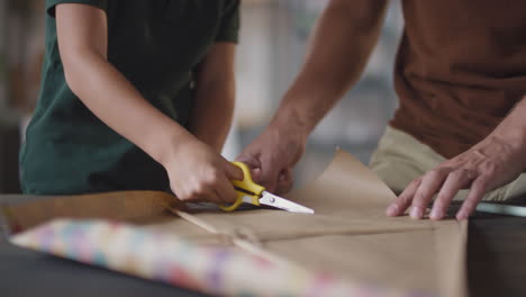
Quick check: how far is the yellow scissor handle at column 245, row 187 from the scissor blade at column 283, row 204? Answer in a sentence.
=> They're about 5 cm apart.
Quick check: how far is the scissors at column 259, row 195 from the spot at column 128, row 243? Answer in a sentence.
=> They're about 31 cm apart.
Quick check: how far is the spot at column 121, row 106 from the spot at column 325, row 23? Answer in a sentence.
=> They're about 53 cm apart.
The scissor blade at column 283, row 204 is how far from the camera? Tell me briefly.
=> 90 cm, roughly.
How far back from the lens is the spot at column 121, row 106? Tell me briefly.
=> Looks like 92 cm.
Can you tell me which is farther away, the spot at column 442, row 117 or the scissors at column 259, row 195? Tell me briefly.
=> The spot at column 442, row 117, I'd say.
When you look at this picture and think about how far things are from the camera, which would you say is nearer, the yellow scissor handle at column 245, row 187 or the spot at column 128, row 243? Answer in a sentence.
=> The nearer one is the spot at column 128, row 243.
